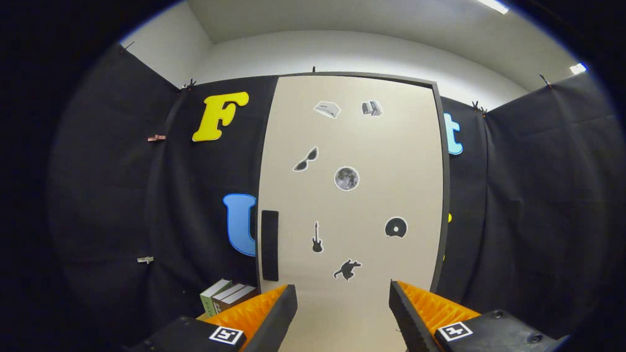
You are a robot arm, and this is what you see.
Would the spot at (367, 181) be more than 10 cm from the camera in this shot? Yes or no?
Yes.
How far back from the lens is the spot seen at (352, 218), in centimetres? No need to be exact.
28 cm.
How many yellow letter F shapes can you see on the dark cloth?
There is one yellow letter F.
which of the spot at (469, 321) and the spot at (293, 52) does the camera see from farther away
The spot at (293, 52).
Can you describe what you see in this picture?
A pale board with small cutout pictures, including a guitar and sunglasses, stands against dark cloth decorated with colorful letters, with my orange-padded gripper fingers in front.
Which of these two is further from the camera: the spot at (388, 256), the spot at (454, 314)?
The spot at (388, 256).
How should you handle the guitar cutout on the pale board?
Gently, without bending or tearing it.
